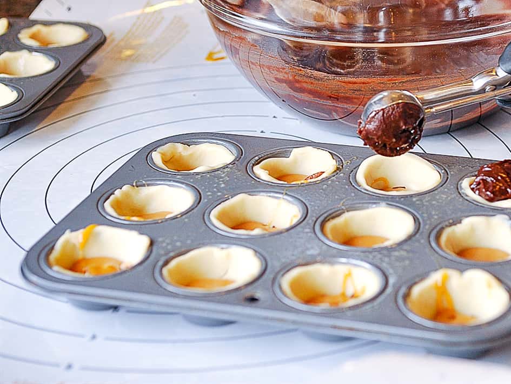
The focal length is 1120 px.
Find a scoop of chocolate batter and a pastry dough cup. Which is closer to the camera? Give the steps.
Scoop of chocolate batter: pixel (504, 181), depth ≈ 61.5 cm
Pastry dough cup: pixel (462, 293), depth ≈ 53.7 cm
Compare the depths: 53.7 < 61.5
Answer: pastry dough cup
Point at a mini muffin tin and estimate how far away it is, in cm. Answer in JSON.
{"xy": [313, 250], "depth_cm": 56.5}
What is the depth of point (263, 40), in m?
0.704
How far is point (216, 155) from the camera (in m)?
0.683
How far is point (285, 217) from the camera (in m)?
0.613
